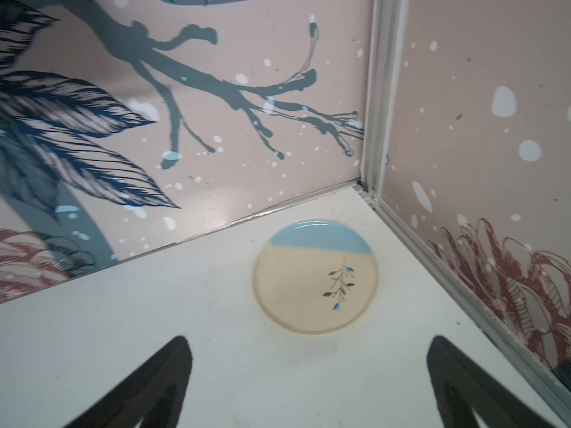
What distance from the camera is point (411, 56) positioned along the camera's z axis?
390 mm

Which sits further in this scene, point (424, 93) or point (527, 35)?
point (424, 93)

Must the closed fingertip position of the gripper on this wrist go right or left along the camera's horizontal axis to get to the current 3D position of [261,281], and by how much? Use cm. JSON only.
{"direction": "left", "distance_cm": 4.8}

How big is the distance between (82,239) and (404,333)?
0.572m

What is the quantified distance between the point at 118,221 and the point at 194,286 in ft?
0.665

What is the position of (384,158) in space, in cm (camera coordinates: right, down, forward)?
(23.2, -12.0, 53.7)

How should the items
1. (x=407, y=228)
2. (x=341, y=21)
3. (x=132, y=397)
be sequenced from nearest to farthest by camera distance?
(x=132, y=397) → (x=341, y=21) → (x=407, y=228)

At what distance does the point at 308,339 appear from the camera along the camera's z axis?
333 millimetres

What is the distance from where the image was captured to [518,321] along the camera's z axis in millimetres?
331

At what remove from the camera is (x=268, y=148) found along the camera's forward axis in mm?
505

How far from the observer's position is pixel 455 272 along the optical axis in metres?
0.422

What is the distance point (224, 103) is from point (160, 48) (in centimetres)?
11.0

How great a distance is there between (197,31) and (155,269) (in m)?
0.372

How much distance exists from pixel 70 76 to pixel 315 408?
0.513 metres

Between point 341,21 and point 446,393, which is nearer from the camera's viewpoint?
point 446,393

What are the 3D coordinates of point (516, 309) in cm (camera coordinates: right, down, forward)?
(34.6, 13.4, 32.9)

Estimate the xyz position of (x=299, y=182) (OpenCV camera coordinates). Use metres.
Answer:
(0.038, -0.070, 0.575)

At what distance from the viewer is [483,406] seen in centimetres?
6.2

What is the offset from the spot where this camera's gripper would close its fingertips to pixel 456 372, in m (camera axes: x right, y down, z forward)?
(0.046, -0.002, -0.022)

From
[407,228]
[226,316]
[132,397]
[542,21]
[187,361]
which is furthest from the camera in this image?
[407,228]

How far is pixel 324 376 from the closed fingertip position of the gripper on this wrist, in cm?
24.9

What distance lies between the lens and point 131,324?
38.9 centimetres

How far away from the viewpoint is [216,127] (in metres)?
0.451

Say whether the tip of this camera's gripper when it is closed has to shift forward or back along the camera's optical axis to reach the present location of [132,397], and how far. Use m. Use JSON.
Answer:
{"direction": "back", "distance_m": 0.025}

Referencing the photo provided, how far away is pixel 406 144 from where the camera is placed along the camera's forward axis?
46.0 cm

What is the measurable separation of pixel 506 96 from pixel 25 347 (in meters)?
0.726
